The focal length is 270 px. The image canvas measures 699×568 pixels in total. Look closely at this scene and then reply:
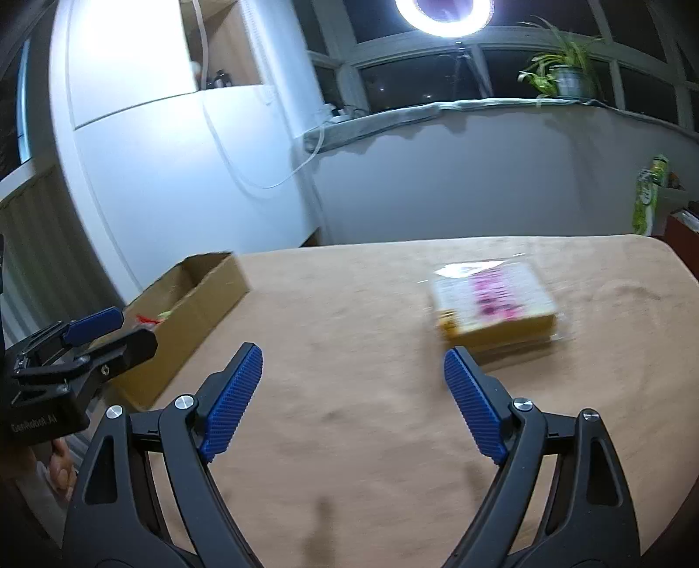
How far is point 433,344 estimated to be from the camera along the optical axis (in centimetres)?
21.9

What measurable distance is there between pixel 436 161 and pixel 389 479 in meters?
0.720

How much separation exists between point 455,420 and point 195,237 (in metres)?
0.534

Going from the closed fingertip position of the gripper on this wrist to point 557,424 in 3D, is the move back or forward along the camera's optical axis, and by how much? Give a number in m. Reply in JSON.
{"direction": "back", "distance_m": 0.073}

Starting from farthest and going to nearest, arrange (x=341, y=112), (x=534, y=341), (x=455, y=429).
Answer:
(x=341, y=112), (x=534, y=341), (x=455, y=429)

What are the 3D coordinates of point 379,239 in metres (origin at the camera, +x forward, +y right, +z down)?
(0.858, 0.093, -0.120)

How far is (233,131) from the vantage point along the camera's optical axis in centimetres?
54.9

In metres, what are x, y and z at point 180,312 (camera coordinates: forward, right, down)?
(0.269, -0.199, 0.042)

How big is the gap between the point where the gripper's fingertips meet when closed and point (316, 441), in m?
0.094

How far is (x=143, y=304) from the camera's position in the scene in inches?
13.95

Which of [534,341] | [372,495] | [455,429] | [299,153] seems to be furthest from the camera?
[299,153]

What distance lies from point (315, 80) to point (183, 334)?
103.9 cm

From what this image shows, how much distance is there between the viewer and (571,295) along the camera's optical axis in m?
0.204

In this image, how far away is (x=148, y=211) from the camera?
37.4 centimetres

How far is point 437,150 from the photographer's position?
64.3 cm

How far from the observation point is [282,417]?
0.191 meters

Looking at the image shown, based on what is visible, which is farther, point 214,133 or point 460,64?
point 460,64

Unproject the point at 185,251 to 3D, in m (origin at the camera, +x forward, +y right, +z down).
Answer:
(0.456, -0.325, -0.049)

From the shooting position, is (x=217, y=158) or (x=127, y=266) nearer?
(x=127, y=266)

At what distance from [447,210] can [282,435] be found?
71.0cm

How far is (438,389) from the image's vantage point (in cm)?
18.0

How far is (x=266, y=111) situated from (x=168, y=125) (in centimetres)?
34.0

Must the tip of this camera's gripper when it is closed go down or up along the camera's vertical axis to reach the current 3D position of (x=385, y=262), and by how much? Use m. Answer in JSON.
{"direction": "up", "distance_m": 0.054}

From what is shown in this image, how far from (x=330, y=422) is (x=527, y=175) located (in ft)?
2.439

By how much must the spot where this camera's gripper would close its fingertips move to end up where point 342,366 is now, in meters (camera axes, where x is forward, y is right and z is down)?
(0.096, -0.008, 0.042)

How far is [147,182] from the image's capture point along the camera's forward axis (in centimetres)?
36.3

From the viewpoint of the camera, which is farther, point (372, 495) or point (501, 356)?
point (501, 356)
